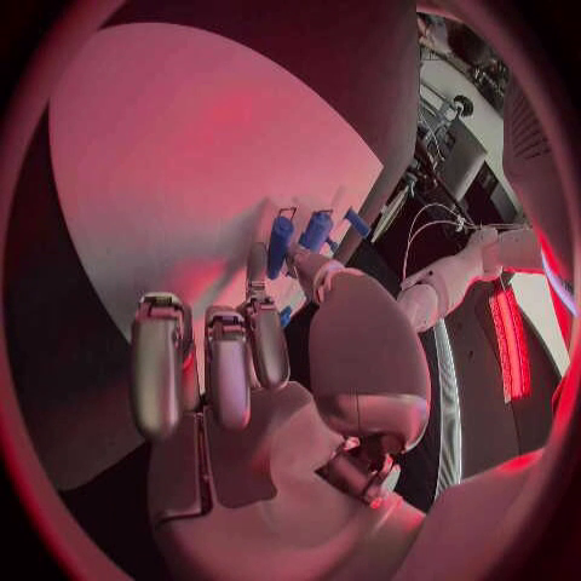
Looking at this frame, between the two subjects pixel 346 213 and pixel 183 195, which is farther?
pixel 346 213

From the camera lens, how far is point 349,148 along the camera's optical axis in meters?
0.135

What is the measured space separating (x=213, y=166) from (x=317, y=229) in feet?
0.307

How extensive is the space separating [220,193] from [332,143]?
101 millimetres

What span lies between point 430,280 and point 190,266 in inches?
16.59

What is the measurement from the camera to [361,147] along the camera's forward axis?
15.0cm

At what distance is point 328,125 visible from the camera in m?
0.098

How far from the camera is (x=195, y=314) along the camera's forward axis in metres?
0.123

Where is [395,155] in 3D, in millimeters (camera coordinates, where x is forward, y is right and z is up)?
(275, 249, 247)

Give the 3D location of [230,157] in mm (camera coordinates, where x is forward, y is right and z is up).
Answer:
(69, -28, 53)

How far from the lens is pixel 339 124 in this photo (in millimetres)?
104

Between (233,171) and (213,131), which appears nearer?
(213,131)

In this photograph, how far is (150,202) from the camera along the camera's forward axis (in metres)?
0.052

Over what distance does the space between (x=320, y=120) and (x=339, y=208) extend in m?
0.132

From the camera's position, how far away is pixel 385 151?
0.217 meters

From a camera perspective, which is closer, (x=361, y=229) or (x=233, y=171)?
(x=233, y=171)

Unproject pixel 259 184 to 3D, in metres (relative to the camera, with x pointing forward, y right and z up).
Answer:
(0.094, -0.017, 0.053)

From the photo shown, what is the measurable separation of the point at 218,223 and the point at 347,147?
0.454 ft

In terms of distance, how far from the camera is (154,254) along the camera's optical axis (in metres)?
0.067

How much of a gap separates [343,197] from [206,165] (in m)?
0.185

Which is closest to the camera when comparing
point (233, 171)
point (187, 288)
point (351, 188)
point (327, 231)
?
point (233, 171)

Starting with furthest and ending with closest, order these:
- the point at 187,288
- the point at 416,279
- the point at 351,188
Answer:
the point at 416,279
the point at 351,188
the point at 187,288

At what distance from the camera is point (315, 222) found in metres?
0.131
